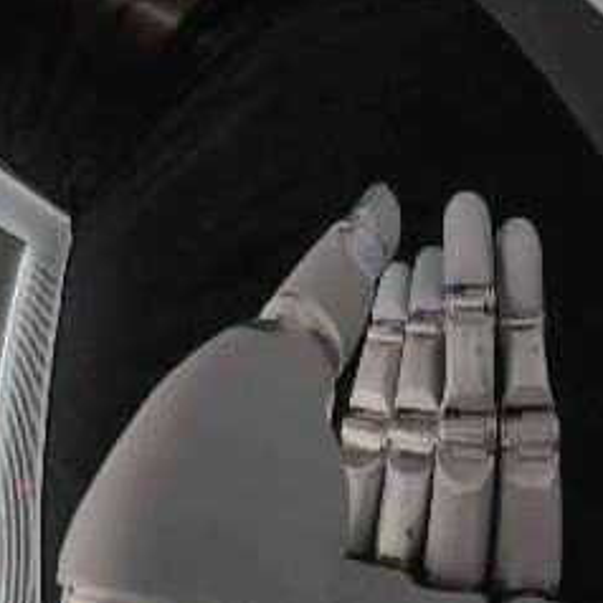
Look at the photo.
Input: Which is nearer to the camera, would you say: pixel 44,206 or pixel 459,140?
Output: Pixel 459,140
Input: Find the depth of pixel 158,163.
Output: 111.2 centimetres
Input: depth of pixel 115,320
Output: 96.6 centimetres
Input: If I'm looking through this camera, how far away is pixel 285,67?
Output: 91.0 centimetres
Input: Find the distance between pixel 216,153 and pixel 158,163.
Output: 30.3 centimetres
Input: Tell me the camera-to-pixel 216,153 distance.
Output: 94.3 centimetres
